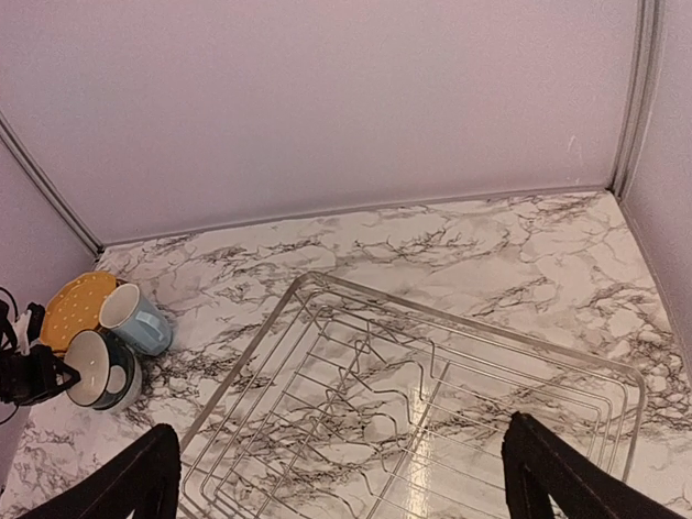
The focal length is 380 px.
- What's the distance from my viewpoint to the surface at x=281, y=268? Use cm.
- 62.4 cm
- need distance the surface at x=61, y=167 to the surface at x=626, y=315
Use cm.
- 108.8 cm
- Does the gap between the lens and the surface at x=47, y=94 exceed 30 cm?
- Yes
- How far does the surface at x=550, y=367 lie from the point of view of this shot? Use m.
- 0.407 m
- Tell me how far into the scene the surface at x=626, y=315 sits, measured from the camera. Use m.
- 0.416 m
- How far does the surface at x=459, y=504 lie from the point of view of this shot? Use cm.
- 33.6 cm
